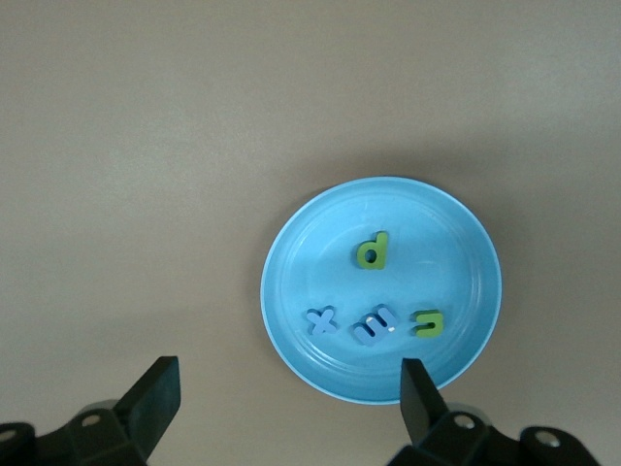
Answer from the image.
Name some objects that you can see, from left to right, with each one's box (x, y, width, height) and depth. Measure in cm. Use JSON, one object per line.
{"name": "blue plate", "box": [261, 177, 241, 227], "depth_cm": 33.2}
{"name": "blue letter x", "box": [307, 307, 30, 28], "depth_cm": 33.4}
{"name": "green letter d", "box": [357, 232, 31, 38], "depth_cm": 32.7}

